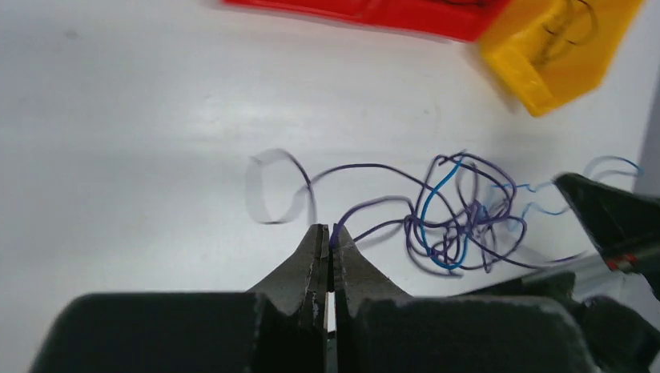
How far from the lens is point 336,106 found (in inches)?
12.68

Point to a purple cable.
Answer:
(365, 205)

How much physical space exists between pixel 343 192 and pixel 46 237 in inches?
9.27

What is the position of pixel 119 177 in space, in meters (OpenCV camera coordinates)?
(-0.155, -0.007, 0.256)

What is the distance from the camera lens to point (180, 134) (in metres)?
0.268

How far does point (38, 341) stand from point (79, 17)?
0.231 m

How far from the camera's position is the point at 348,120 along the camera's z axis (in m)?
0.331

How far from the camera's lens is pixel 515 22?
34.0 centimetres

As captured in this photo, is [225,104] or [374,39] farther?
[374,39]

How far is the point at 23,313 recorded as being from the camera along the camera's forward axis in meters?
0.247

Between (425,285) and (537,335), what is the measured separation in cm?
41.9

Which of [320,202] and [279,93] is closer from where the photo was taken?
[279,93]

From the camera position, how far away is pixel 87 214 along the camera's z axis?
0.826 ft

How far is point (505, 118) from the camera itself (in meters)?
0.428

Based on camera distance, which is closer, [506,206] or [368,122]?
[368,122]

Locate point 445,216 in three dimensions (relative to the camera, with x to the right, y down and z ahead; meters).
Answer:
(0.138, 0.035, 0.416)

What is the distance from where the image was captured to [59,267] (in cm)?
25.1

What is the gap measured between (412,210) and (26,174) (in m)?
0.334
